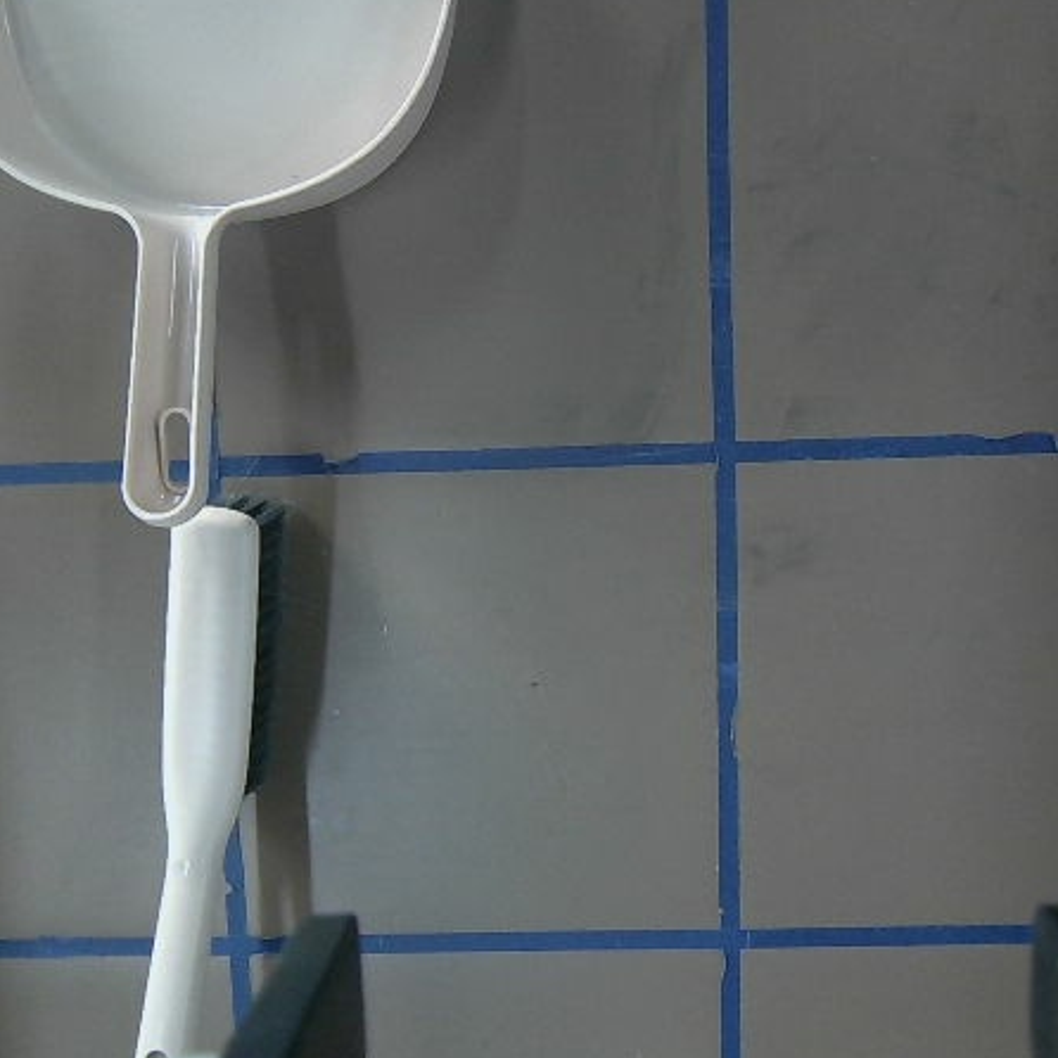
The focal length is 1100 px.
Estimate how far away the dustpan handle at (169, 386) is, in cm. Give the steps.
Physical span: about 12.9 cm
Opposite edges: (165, 525), (175, 224)
Apparent span = sqrt((175 - 165)^2 + (525 - 224)^2) = 301 px
Depth = focal length * physical span / apparent span = 1100 * 12.9 / 301 = 47.1 cm
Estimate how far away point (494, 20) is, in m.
0.496
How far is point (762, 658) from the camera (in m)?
0.524
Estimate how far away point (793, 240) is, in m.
0.502
